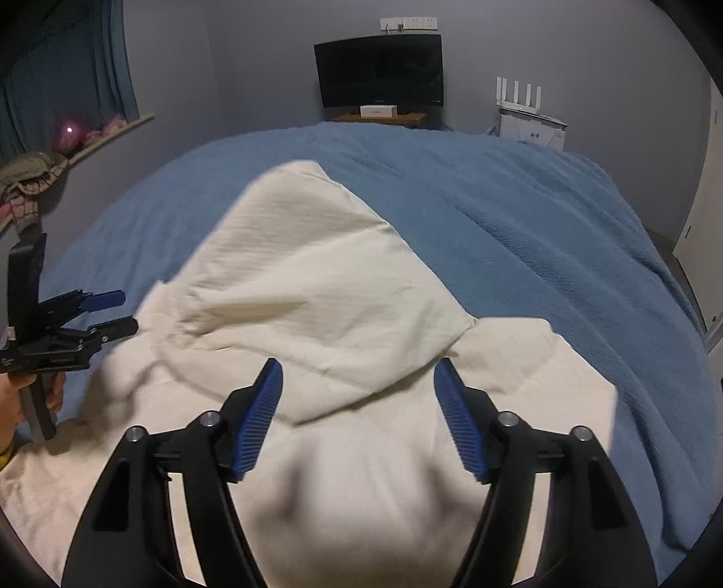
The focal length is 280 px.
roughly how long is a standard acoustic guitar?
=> about 1 metre
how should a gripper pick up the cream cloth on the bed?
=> pinch a raised fold and lift gently
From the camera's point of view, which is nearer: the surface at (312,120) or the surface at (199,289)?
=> surface at (199,289)
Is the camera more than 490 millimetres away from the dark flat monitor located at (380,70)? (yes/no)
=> Yes.
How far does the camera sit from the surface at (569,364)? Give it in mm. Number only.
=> 195
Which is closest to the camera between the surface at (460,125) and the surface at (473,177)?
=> surface at (473,177)
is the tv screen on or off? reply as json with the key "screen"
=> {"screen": "off"}
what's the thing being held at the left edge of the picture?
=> it's a black handheld gripper with blue pads on its fingers.
